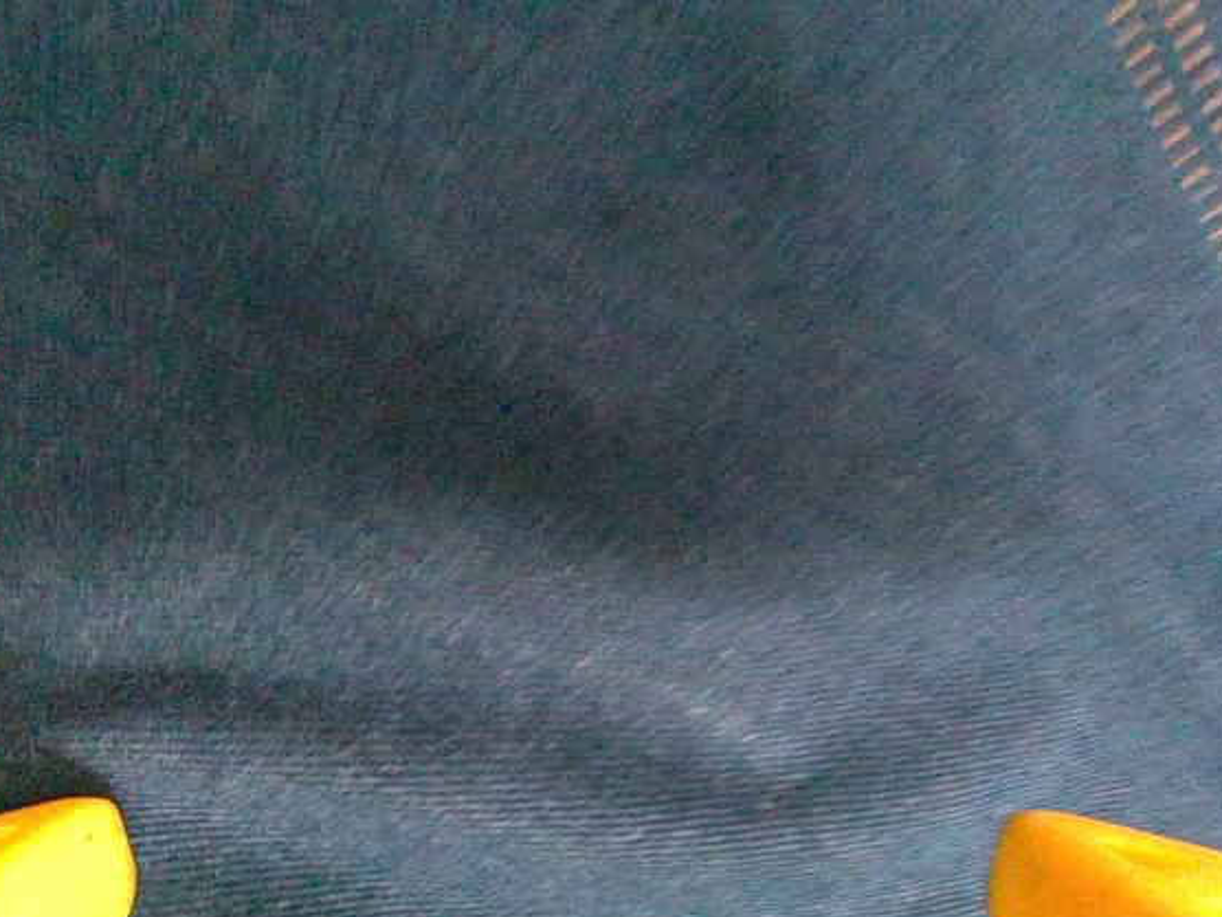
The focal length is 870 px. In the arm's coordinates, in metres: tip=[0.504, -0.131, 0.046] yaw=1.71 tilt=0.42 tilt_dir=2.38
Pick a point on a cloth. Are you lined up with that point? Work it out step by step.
Cloth: pixel (570, 482)
Spot straight below the gripper: (496, 753)
Gap right in the picture ≈ 0.009 m
Gap up in the picture ≈ 0.037 m
Picture right, in the arm's axes = (cos(yaw), sin(yaw)) = (cos(1.71), sin(1.71)) = (-0.139, 0.990)
Picture up, in the arm's axes = (-sin(yaw), cos(yaw)) = (-0.990, -0.139)
Move = gap right · picture right + gap up · picture up = 0.009 · (-0.139, 0.990) + 0.037 · (-0.990, -0.139) = (-0.038, 0.004) m
New position = tip + move = (0.504, -0.131) + (-0.038, 0.004) = (0.466, -0.127) m
Length of the move = √((-0.038)² + 0.004²) = 0.038 m
Lined up (within 0.02 m)? 0.038 ≥ 0.02, so no
